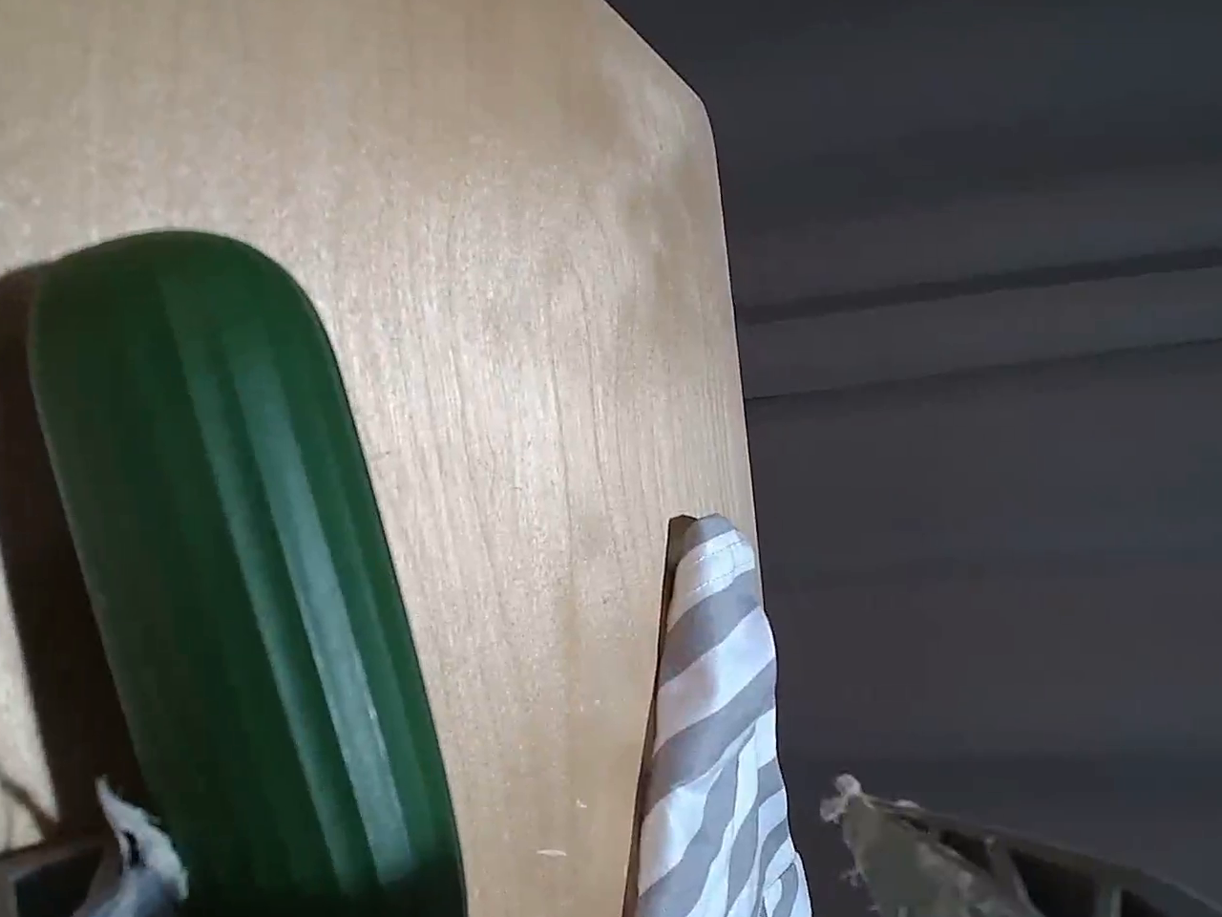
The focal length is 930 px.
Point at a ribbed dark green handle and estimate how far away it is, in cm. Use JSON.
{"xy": [213, 479], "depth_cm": 8.4}
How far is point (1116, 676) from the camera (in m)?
0.894
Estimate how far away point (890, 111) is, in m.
0.861
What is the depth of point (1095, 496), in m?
0.870
